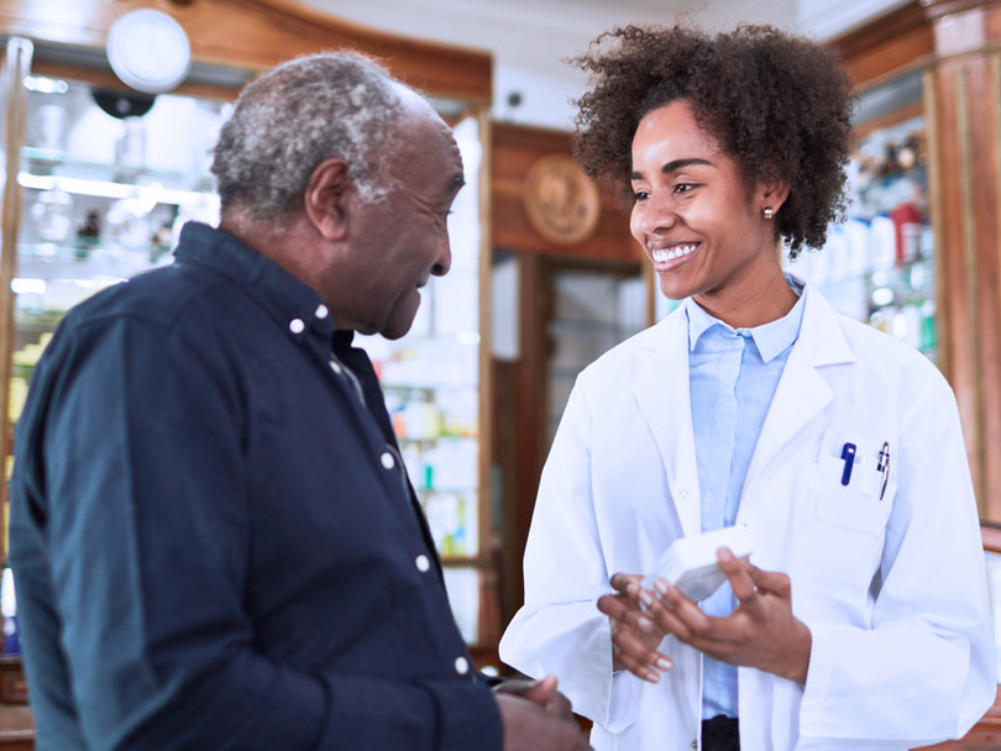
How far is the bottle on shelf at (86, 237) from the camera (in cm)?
447.3
